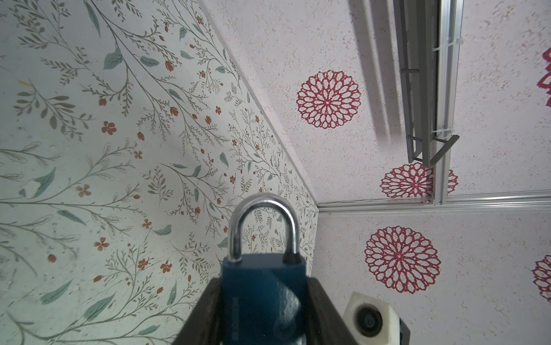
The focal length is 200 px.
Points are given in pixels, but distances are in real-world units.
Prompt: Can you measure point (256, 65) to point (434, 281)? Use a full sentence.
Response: A string stretched from point (256, 65) to point (434, 281) would measure 77.0 centimeters.

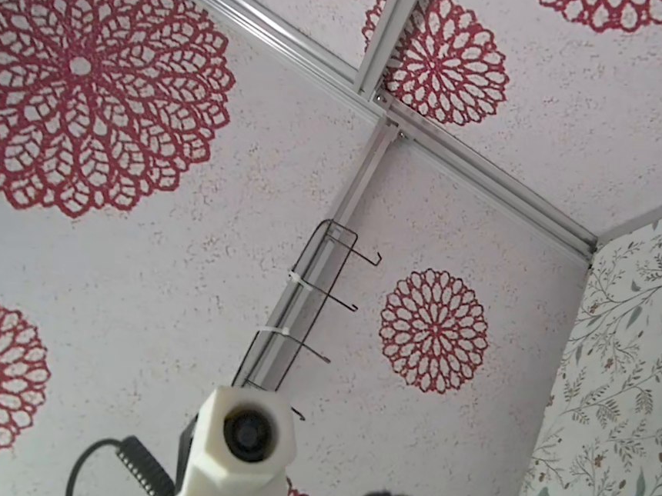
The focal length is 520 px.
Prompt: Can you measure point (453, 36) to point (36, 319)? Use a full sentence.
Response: A string stretched from point (453, 36) to point (36, 319) would measure 58.5 centimeters.

